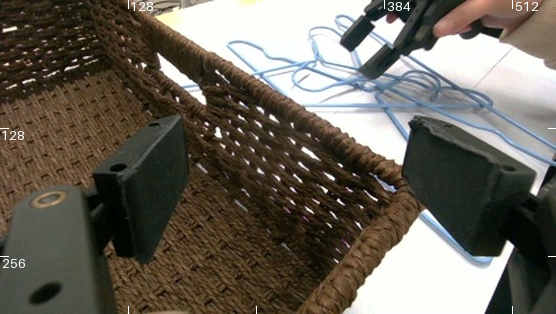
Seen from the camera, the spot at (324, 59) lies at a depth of 41 centimeters.
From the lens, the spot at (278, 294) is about 19 centimeters away.
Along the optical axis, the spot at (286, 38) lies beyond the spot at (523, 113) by 9 centimeters.
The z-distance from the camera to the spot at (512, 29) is 29 centimeters.
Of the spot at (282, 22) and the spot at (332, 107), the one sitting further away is the spot at (282, 22).
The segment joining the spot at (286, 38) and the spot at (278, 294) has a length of 38 centimeters.
